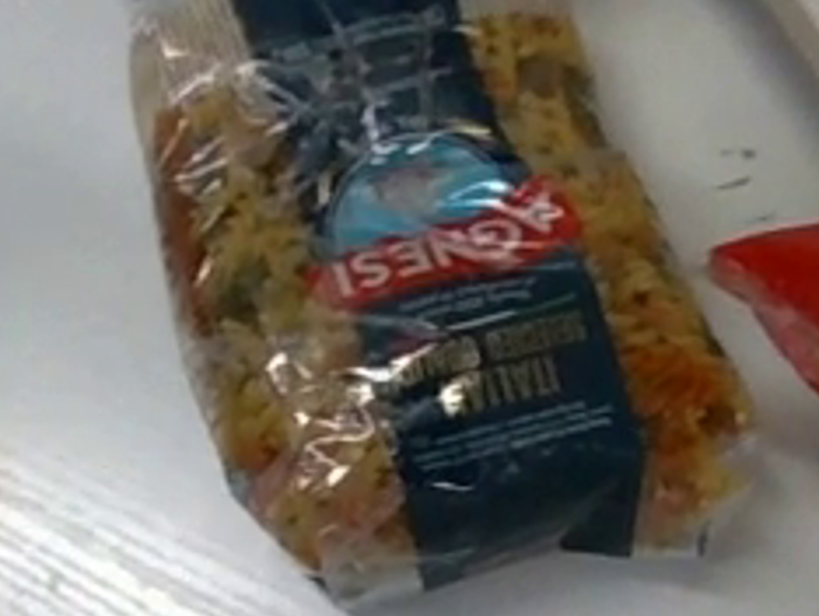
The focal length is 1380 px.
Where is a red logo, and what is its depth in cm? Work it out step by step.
Position in the image: (523, 225)
Endpoints: (331, 302), (569, 209)
Apparent size = sqrt((569 - 331)**2 + (302 - 209)**2) = 256 px
True size ~ 6.6 cm
Distance = focal length * true size / apparent size = 1380 * 6.6 / 256 = 35.6 cm
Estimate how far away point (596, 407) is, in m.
0.342
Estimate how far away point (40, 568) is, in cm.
40.3
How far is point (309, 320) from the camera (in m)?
0.354
